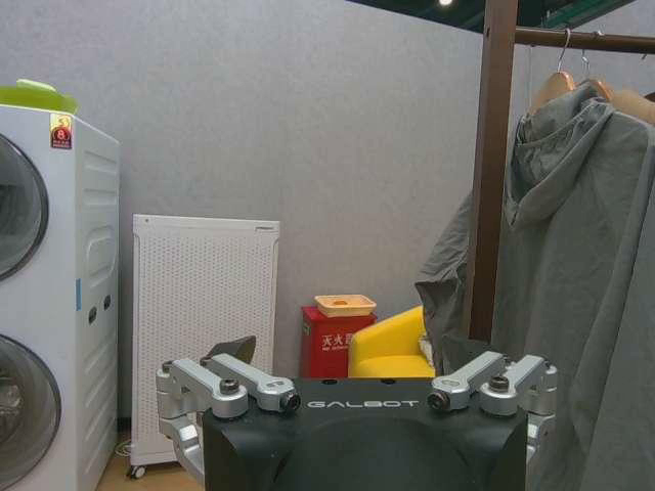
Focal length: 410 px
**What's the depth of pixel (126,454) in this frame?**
1.74 m.

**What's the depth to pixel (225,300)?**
1.66 m.

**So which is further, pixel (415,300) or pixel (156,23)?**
Pixel (415,300).

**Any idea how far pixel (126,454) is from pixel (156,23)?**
1.92 m.

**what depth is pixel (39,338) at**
1.20 m.

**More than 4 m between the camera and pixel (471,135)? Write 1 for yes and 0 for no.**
0

